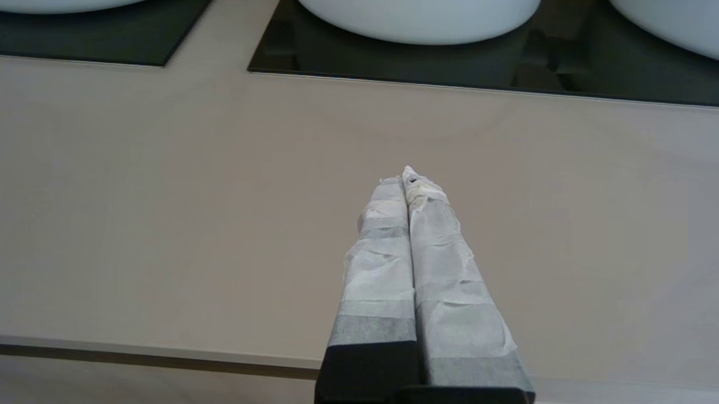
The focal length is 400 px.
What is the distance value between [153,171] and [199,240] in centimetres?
8.0

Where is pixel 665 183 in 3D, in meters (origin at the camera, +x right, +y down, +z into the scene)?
(0.234, -0.014, 0.292)

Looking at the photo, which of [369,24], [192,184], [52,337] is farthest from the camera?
[369,24]

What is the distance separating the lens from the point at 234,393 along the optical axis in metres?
0.218

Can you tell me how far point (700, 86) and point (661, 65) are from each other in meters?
0.040

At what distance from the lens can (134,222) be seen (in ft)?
0.913

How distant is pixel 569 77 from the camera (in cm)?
36.7

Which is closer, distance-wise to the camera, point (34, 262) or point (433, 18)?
point (34, 262)

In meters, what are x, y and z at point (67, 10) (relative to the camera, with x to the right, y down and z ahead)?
(-0.304, -0.200, 0.424)

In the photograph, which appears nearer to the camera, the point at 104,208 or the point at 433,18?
the point at 104,208

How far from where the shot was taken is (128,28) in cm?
41.6

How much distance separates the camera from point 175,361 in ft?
0.738

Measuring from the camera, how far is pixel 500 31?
0.395 meters

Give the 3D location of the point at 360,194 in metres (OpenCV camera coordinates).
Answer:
(0.001, -0.005, 0.290)

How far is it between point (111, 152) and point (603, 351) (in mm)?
372

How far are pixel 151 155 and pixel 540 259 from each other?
0.298m

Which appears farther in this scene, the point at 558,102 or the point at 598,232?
the point at 558,102

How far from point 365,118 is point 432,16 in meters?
0.121

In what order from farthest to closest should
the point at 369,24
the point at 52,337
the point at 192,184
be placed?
the point at 369,24 > the point at 192,184 > the point at 52,337

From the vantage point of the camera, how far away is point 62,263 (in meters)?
0.259

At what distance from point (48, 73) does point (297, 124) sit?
9.85 inches

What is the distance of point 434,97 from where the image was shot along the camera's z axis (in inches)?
13.92

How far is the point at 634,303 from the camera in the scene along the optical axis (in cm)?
23.6
